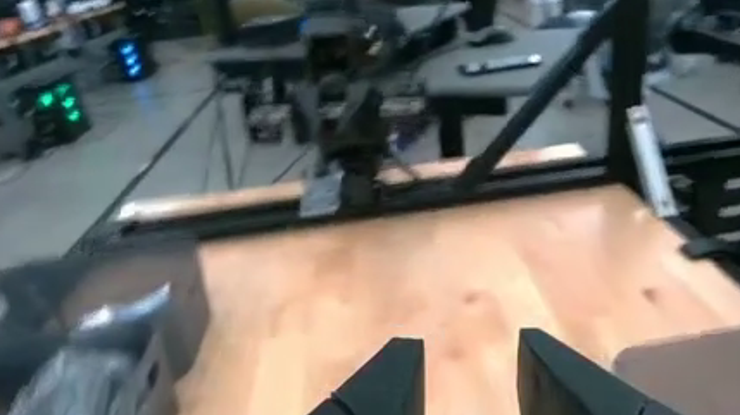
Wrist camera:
distance from camera to the spot at pixel [675, 288]	53 cm
distance from camera to the spot at pixel [337, 352]	52 cm
distance from camera to the spot at pixel [347, 80]	56 cm
